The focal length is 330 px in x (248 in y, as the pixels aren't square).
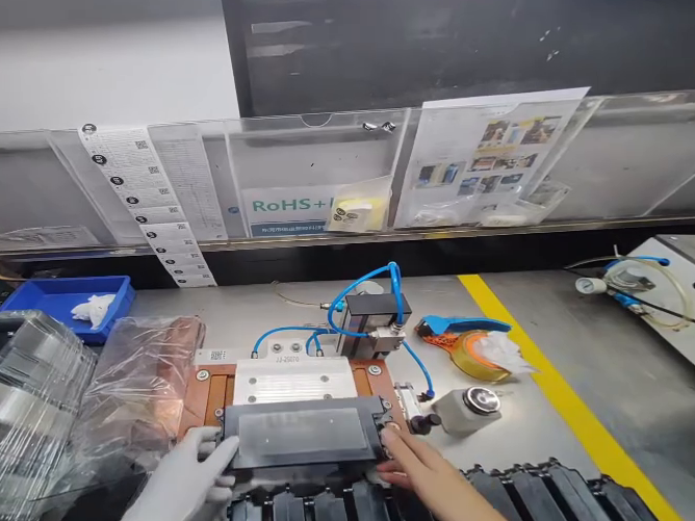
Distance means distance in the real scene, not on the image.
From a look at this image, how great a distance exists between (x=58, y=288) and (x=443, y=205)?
2.902ft

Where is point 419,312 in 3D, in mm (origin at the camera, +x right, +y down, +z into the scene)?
(140, 141, 757)

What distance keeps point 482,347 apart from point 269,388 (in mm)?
378

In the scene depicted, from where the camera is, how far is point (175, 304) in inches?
27.69

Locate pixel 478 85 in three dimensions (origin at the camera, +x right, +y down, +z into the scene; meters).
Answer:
(0.174, -0.317, 0.470)

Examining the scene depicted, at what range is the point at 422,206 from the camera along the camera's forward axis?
617 mm

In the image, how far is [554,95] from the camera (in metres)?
0.48

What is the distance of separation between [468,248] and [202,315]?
1406mm

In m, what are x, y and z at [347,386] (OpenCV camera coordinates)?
(-0.006, 0.231, 0.495)

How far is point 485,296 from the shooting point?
0.84 m

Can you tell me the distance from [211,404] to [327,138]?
1.738ft

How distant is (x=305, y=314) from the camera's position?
2.414 feet

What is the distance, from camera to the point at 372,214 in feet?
1.88

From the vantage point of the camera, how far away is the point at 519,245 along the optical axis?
1815 mm

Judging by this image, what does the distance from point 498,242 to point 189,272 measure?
5.070 ft

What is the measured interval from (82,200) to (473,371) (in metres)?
0.77

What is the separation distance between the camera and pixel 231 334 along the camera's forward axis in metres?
0.66

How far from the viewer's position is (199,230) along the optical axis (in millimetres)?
578
